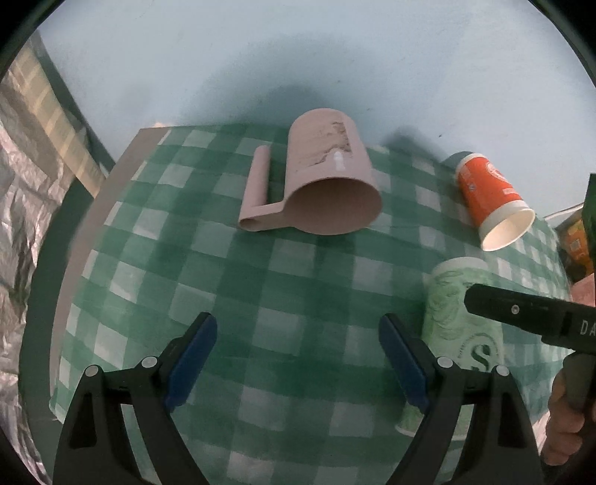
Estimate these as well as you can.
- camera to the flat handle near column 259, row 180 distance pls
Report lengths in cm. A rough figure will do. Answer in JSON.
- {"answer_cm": 20}
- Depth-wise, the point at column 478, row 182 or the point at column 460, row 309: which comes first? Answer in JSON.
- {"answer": "point at column 460, row 309"}
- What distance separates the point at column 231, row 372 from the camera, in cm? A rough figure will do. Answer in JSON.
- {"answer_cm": 15}
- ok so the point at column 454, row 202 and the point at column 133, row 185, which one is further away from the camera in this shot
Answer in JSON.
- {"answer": "point at column 454, row 202"}
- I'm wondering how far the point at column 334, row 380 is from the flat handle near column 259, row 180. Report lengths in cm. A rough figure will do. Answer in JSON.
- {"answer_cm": 18}
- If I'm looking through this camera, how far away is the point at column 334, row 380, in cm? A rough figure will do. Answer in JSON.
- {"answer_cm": 15}
